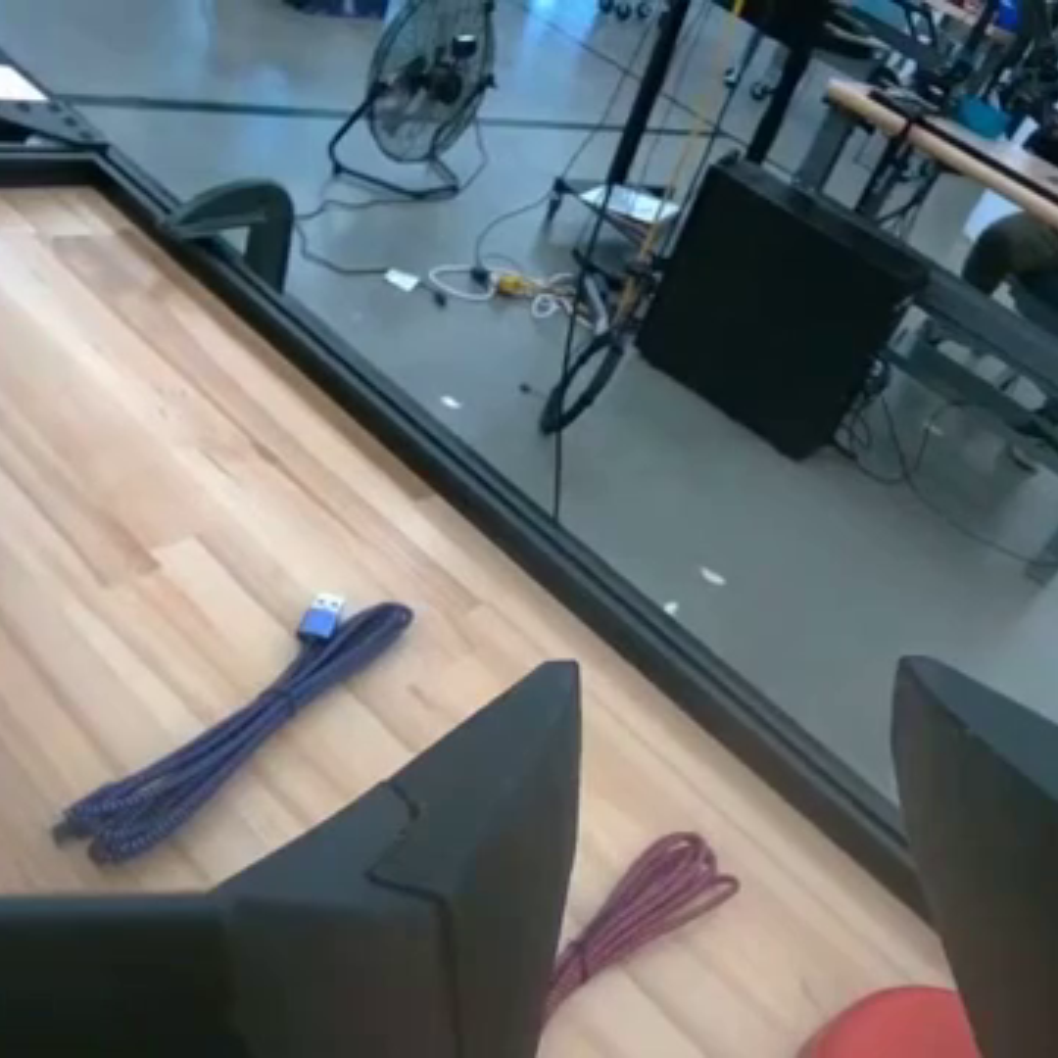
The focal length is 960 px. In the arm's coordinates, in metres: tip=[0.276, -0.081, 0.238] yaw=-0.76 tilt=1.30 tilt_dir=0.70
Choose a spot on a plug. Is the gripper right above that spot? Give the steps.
Plug: pixel (327, 603)
Spot straight below the gripper: below the image
Gap right in the image ≈ -0.074 m
Gap up in the image ≈ 0.252 m
Image right, in the arm's axes = (cos(yaw), sin(yaw)) = (cos(-0.76), sin(-0.76)) = (0.725, -0.689)
Image up, in the arm's axes = (-sin(yaw), cos(yaw)) = (0.689, 0.725)
Move = gap right * image right + gap up * image up = -0.074 * (0.725, -0.689) + 0.252 * (0.689, 0.725) = (0.120, 0.234) m
Target = tip + move = (0.276, -0.081) + (0.120, 0.234) = (0.396, 0.153) m
Distance to move = sqrt(0.120^2 + 0.234^2) = 0.263 m
Lined up (within 0.02 m)? 0.263 >= 0.02, so no
